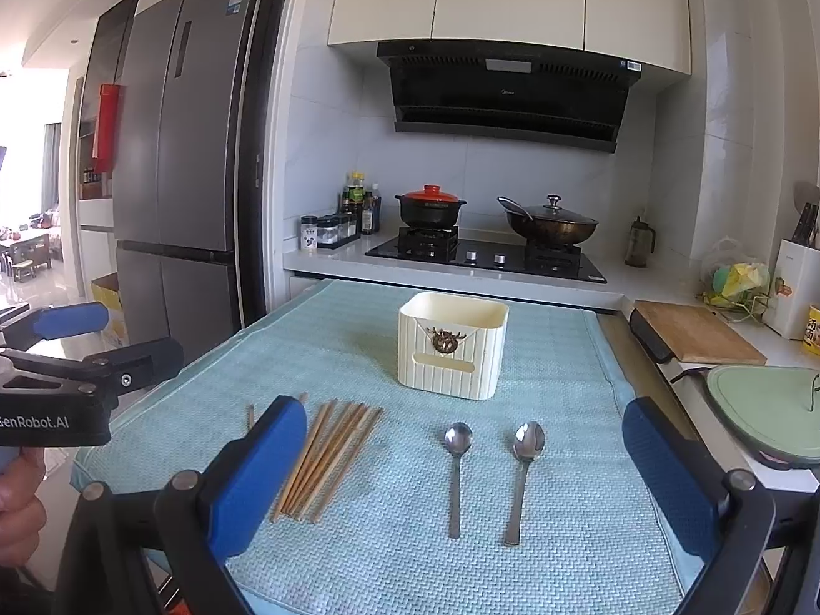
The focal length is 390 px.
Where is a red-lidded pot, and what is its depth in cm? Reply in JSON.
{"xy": [429, 208], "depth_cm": 126.4}
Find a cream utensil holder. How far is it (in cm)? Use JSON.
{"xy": [449, 352], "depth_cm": 56.7}
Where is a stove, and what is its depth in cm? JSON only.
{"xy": [414, 245], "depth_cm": 129.2}
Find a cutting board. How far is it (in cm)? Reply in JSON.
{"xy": [696, 332], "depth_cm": 69.5}
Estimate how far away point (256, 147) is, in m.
0.961
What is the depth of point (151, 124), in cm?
102.0
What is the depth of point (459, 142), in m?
1.517
